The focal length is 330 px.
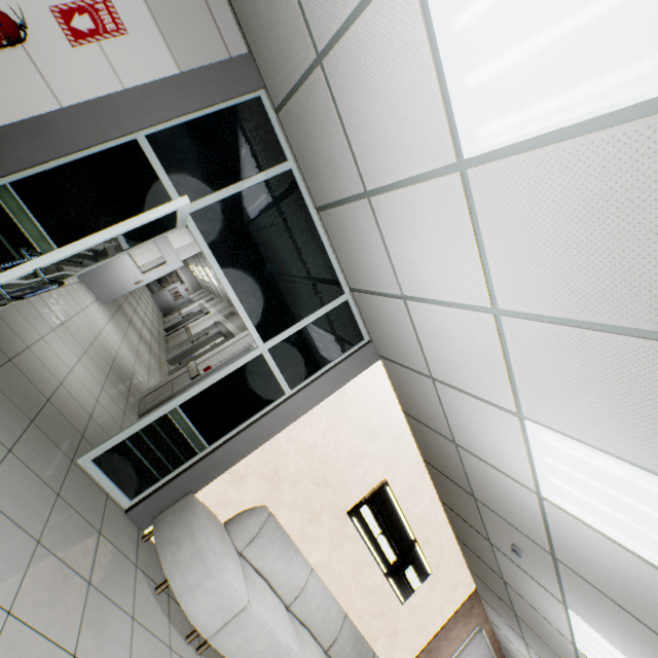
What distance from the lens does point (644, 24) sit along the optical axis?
1.10m

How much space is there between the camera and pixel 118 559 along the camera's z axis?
9.19ft

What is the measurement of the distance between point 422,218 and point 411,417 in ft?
10.1

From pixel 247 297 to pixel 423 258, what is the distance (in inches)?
74.8

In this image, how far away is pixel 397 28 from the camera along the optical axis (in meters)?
1.80

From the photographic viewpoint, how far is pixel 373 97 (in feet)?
7.18

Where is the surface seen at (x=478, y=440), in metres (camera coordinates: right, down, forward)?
(1.57, 1.17, 3.45)

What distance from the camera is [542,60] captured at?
137 cm

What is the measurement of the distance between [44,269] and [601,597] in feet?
17.9

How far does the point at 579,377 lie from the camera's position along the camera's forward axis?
6.69 ft

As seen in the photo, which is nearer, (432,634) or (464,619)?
(432,634)

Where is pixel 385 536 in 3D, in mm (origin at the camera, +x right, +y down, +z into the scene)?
(866, 3200, 5082)

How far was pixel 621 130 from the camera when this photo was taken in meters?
1.29

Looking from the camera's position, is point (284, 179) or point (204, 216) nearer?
point (204, 216)

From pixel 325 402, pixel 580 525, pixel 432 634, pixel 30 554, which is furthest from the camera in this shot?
pixel 432 634

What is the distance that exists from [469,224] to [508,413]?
1679 millimetres

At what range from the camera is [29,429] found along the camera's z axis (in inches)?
108

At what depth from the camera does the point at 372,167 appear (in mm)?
2555

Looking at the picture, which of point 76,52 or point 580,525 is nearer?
point 76,52

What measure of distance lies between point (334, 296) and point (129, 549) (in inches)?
128

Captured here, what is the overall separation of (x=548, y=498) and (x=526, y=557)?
5.44ft

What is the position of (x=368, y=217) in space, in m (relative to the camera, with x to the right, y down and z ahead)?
(0.35, -1.00, 2.95)

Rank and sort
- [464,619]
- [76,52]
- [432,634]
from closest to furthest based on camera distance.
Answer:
[76,52]
[432,634]
[464,619]
